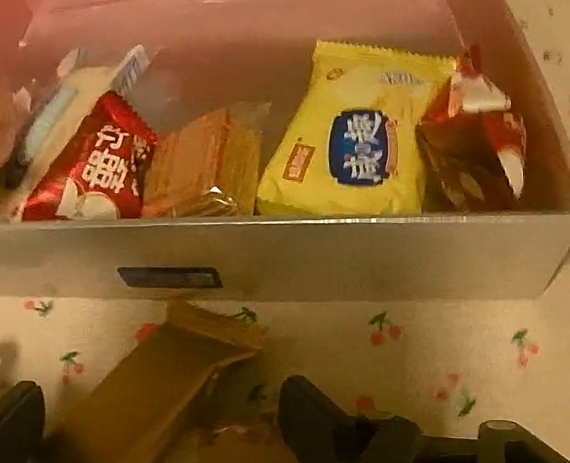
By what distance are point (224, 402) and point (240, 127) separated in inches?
3.59

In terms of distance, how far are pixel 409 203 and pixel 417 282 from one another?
0.085 feet

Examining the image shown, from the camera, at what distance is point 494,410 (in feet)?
0.53

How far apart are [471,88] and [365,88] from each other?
0.135 feet

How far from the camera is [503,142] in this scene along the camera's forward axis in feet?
0.51

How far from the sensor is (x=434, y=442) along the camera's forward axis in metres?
0.09

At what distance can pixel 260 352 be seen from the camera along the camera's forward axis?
0.575 feet

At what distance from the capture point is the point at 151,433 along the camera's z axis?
5.50 inches

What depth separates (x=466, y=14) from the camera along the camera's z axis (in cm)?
25.0

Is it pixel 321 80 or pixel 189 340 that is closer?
pixel 189 340

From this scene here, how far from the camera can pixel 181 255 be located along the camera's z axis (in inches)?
6.48

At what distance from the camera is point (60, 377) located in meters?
0.18

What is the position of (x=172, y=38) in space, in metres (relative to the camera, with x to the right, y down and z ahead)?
(-0.055, -0.100, 0.276)

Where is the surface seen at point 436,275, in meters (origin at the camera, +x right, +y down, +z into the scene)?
(0.047, 0.013, 0.169)

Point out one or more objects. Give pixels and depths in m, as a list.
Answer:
- golden-brown bar packet (148, 414): 0.146 m

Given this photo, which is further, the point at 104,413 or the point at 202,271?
the point at 202,271

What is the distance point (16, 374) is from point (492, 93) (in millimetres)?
193
